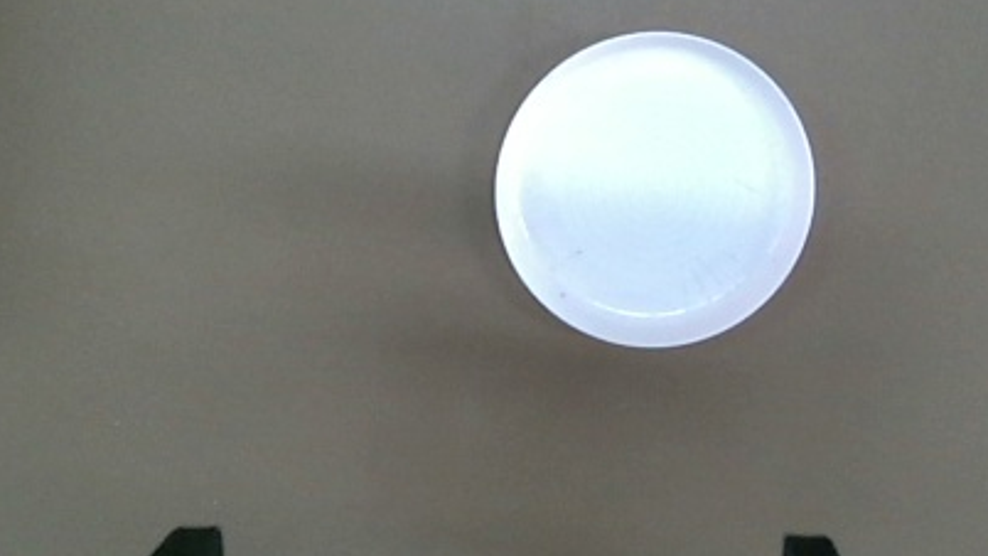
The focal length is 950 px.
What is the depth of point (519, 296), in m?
0.578
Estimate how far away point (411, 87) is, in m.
0.554
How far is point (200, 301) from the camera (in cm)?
57.6
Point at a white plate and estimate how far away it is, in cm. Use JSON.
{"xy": [657, 158], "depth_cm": 55.8}
